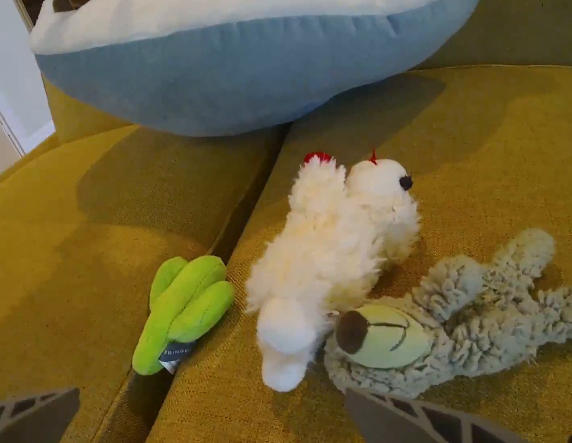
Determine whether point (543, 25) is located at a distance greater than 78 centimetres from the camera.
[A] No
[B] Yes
A
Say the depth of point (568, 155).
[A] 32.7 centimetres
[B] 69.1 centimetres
A
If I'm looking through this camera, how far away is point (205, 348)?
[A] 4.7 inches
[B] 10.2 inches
B
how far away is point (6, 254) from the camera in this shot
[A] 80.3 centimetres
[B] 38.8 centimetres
B
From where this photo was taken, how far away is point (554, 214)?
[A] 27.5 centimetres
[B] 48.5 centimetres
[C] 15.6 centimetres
A
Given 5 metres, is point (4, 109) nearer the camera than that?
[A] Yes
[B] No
A
